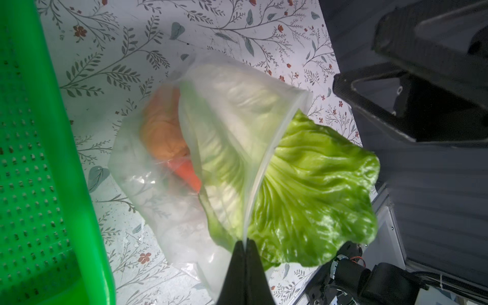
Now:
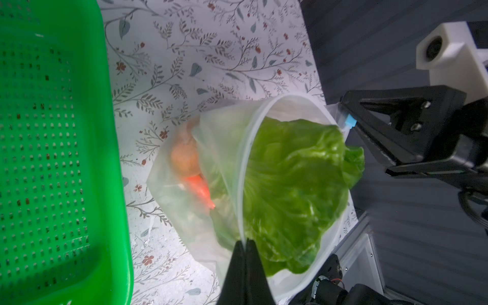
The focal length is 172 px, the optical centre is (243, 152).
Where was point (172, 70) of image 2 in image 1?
[148, 33]
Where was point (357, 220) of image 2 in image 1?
[376, 193]
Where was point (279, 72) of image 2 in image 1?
[280, 29]
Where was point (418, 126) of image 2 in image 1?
moved
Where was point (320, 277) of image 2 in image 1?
[339, 257]
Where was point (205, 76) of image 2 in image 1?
[190, 38]
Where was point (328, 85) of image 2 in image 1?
[339, 42]
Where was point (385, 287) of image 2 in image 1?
[407, 259]
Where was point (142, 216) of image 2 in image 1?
[131, 210]
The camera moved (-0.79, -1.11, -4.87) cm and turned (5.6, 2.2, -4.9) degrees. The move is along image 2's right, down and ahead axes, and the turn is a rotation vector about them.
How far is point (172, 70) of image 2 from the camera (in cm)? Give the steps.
In image 1: (148, 33)
Lens distortion: small, but non-square pixels can throw off triangulation
Depth by eye ≈ 30.4 cm
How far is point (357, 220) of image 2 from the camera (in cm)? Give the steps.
In image 1: (376, 193)
Lens distortion: small
Corrected for the turn = (376, 193) rotated by (-5.6, -2.2, 4.9) degrees = (365, 221)
Shift in x = 365 - 357 = 8 px, too small to triangulate
Depth by eye ≈ 55.3 cm
